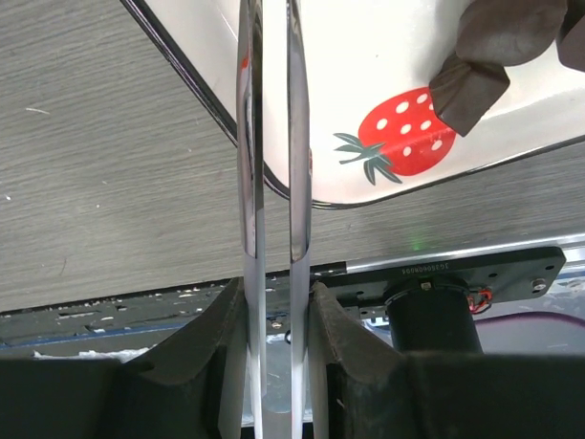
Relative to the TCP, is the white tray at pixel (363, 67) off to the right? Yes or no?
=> yes
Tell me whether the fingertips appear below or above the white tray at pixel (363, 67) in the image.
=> In the image, the fingertips are below the white tray at pixel (363, 67).
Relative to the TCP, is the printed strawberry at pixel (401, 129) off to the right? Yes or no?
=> yes
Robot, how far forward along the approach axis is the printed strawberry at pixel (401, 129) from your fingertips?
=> Estimated 8.4cm.
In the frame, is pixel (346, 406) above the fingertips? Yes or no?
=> No.
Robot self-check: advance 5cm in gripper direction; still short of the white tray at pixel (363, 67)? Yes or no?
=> yes
